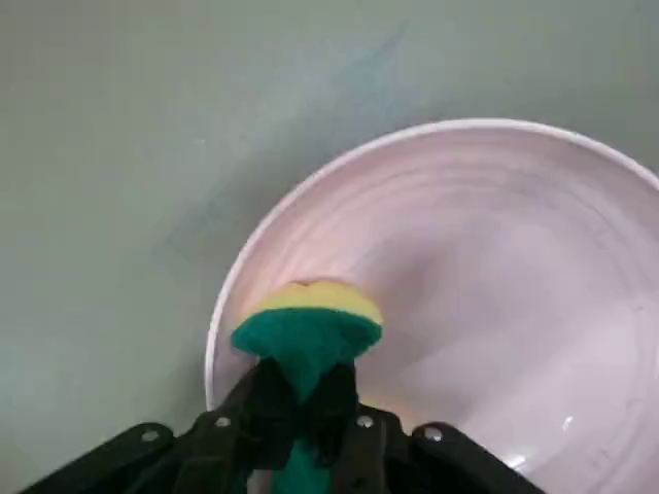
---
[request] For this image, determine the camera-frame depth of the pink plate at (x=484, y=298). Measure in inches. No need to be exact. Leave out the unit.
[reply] 6
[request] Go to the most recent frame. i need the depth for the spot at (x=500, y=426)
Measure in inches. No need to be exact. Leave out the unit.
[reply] 7
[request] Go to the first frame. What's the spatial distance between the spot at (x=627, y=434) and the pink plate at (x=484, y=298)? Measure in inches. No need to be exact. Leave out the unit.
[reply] 3
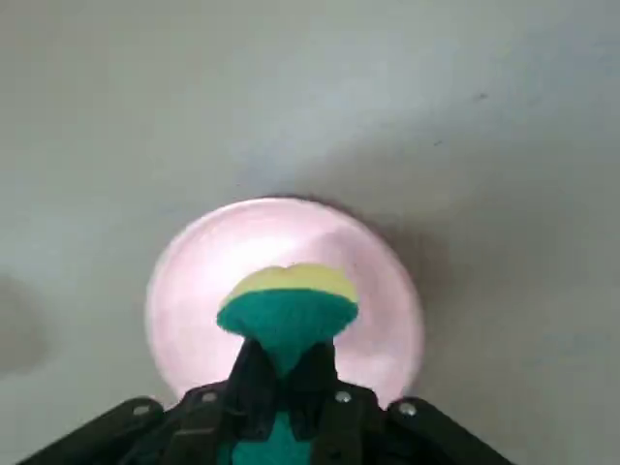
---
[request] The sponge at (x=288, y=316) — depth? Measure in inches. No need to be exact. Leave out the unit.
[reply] 5
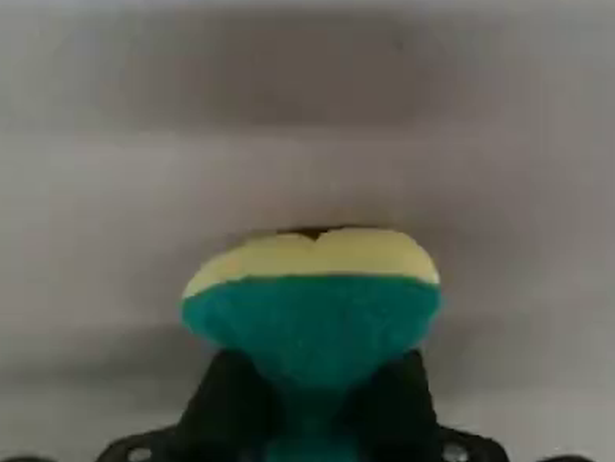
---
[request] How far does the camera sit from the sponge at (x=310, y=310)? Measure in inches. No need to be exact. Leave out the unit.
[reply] 5
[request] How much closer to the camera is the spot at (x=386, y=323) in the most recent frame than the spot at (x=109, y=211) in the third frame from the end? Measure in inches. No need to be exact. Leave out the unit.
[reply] 1
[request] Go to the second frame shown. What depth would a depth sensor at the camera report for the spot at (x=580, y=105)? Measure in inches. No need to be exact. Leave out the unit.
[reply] 9
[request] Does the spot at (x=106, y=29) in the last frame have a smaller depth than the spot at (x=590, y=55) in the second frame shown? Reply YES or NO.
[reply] YES.
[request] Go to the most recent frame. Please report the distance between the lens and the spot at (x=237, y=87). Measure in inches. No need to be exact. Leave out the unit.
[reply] 6
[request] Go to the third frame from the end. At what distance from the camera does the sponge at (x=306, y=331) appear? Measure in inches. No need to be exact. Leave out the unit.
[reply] 5
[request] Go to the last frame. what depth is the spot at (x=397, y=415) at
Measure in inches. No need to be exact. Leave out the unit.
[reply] 5
